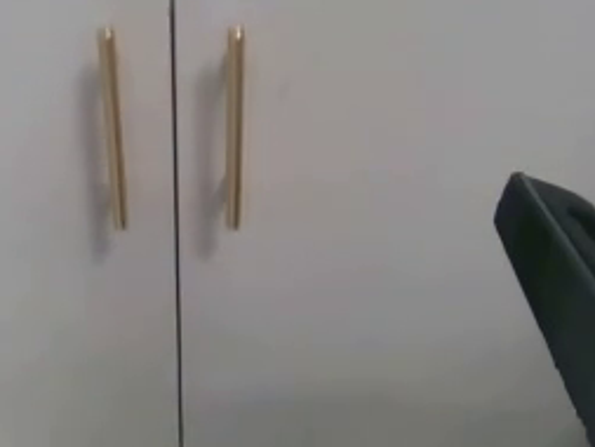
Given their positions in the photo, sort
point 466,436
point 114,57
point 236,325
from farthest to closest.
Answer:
point 466,436
point 236,325
point 114,57

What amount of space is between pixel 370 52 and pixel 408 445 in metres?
0.378

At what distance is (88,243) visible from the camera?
21.14 inches

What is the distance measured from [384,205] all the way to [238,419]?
240mm

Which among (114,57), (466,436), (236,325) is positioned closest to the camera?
(114,57)

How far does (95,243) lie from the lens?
538 millimetres

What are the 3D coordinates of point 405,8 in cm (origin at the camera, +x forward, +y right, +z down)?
(47.1, 6.1, -12.6)

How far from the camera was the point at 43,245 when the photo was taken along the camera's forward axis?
0.533 meters

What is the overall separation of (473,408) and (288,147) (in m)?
0.311

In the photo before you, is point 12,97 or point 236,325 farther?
point 236,325

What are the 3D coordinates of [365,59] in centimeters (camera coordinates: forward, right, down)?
(48.6, 3.9, -10.0)

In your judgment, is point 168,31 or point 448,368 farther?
point 448,368

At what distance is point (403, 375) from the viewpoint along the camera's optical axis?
652mm

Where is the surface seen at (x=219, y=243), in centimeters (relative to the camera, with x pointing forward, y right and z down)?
(55.2, -5.7, 1.4)

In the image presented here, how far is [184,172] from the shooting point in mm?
514

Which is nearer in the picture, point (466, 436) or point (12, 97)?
point (12, 97)

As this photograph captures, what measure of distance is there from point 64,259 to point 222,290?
12.0cm

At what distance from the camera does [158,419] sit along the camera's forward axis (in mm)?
653

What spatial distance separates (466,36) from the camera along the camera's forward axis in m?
0.486

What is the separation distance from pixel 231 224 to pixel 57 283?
0.147 m

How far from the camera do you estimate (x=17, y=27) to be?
440 mm

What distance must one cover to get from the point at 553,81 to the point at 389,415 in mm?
313

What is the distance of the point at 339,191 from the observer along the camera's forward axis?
540mm
